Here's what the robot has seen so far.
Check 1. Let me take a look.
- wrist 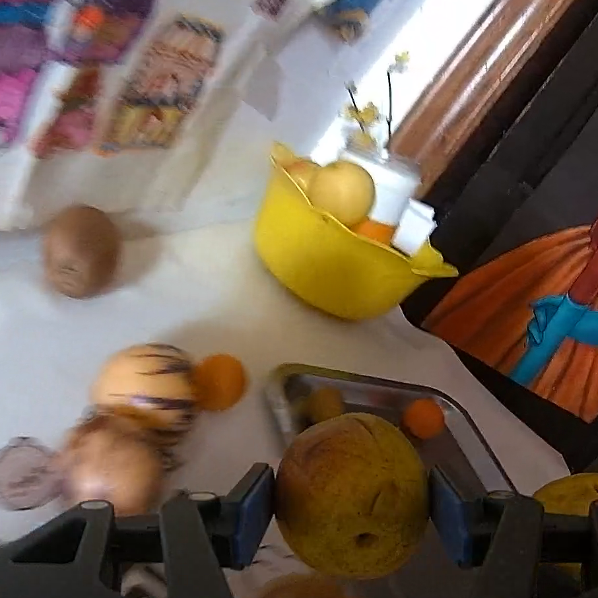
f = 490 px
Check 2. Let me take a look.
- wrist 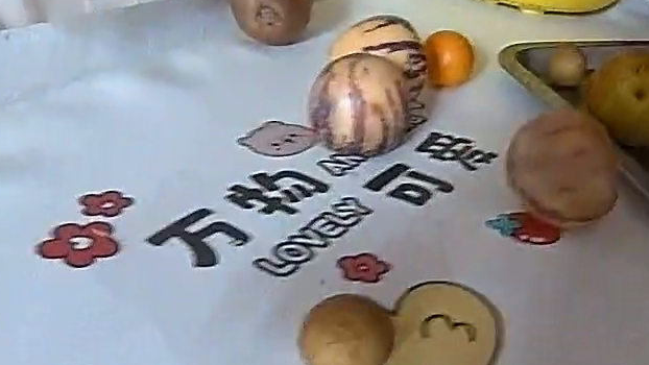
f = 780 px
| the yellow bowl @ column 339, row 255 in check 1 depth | 15.9 in |
